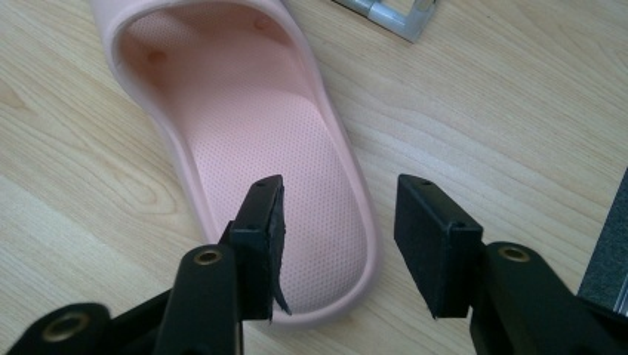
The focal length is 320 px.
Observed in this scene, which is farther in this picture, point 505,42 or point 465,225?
point 505,42

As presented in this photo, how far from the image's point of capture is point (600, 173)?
19.4 centimetres

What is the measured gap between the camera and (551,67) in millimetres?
210

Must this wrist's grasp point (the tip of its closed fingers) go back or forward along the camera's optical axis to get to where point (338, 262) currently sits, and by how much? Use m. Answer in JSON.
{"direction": "forward", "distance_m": 0.036}

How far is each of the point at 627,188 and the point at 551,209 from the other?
54 millimetres

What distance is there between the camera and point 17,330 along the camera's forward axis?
171mm

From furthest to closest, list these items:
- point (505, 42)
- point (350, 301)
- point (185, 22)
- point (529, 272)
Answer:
point (505, 42) → point (185, 22) → point (350, 301) → point (529, 272)

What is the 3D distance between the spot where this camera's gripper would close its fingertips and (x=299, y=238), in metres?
0.045

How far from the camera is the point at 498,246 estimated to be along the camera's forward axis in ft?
0.232

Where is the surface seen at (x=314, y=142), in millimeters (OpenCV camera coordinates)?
(1, -18, 164)

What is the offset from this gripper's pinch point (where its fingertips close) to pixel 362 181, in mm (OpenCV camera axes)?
(16, -5, 53)

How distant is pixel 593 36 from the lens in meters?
0.215

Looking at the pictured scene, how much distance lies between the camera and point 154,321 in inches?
2.56

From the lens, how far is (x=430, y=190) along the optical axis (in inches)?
3.61

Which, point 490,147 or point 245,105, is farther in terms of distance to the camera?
point 490,147

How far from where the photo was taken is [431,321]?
0.571ft

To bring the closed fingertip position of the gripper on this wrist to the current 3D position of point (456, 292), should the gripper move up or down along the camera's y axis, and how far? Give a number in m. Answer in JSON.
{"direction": "down", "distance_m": 0.020}

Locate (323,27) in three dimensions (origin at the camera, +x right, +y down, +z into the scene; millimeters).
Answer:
(7, -100, 214)

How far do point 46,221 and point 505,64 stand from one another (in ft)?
0.977

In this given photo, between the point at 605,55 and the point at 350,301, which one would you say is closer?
the point at 350,301

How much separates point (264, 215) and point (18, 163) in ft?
0.652

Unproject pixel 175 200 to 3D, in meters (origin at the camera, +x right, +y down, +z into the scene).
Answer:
(-0.080, 0.013, 0.187)

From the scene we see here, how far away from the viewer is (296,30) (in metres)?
0.146

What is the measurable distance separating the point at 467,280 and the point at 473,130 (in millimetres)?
150

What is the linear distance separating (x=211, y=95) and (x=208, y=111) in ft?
0.036

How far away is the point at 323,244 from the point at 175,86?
12.0cm

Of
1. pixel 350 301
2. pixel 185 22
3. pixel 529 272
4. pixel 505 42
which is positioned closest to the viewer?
pixel 529 272
